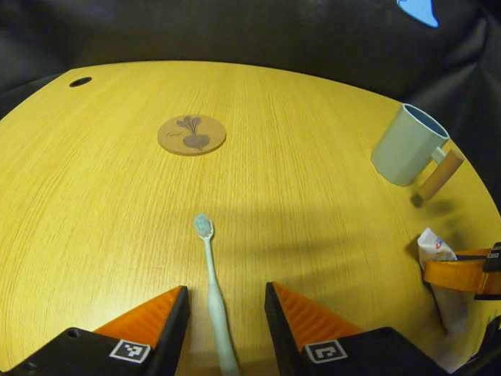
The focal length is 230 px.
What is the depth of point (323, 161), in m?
0.26
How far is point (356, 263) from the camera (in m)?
0.18
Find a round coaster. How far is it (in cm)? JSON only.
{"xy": [191, 134], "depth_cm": 26.4}
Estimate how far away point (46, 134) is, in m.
0.25
